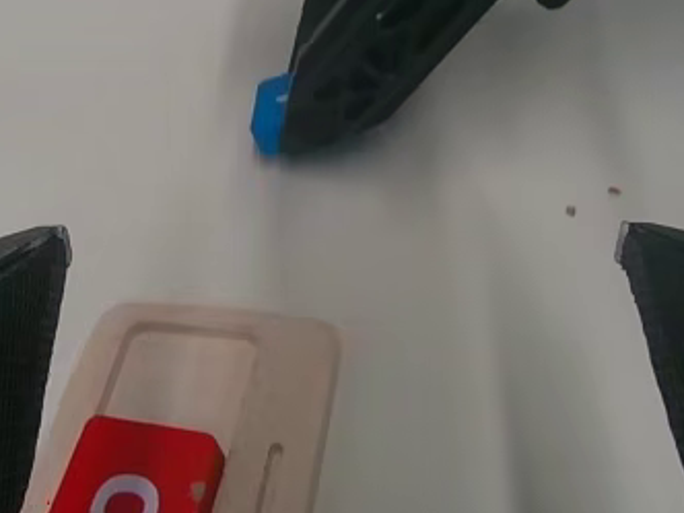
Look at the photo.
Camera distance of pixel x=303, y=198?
21.4 cm
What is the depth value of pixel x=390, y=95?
20.0 cm
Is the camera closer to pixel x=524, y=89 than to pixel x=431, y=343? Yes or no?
no
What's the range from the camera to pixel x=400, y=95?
20.1 cm
